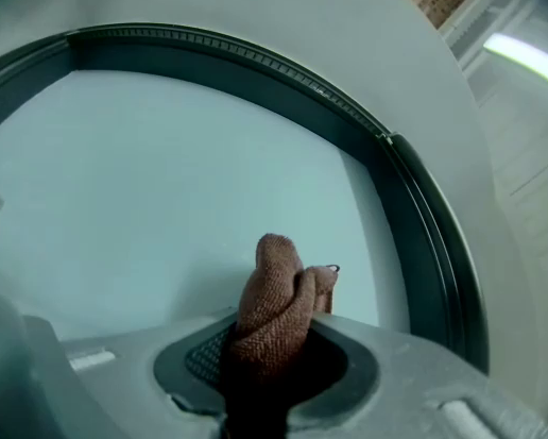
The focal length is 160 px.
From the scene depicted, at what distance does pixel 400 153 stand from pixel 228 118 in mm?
337

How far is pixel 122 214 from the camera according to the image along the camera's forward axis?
9.3 cm

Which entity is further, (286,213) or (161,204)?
(286,213)

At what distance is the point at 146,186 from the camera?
11.2 cm

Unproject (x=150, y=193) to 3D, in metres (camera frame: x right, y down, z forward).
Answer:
(-0.101, -0.022, 0.111)

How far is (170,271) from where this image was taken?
94 mm

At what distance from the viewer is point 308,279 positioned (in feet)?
0.30

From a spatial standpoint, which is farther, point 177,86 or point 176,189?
point 177,86

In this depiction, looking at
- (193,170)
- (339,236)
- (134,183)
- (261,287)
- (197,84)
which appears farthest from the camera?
(197,84)

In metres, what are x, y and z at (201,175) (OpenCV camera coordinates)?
(-0.069, -0.042, 0.142)

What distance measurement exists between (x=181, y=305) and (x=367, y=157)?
44.0 cm

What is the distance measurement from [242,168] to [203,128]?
0.263ft

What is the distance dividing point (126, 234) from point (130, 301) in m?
0.05

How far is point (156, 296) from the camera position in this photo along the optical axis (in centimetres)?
8.2

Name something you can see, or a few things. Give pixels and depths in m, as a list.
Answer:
- cloth (283, 280): 0.082 m

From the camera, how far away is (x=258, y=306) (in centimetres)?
7.3

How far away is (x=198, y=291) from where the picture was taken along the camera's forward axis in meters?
0.10

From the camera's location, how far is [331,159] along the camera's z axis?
0.28 m
